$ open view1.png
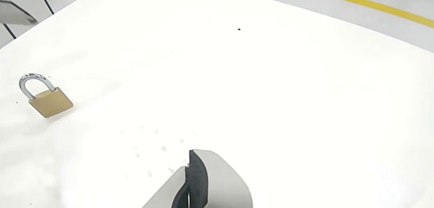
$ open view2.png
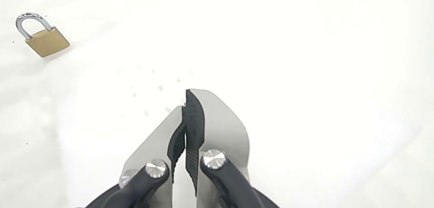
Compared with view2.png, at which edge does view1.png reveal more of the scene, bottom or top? Top
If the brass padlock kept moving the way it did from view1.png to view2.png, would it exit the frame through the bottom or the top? The top
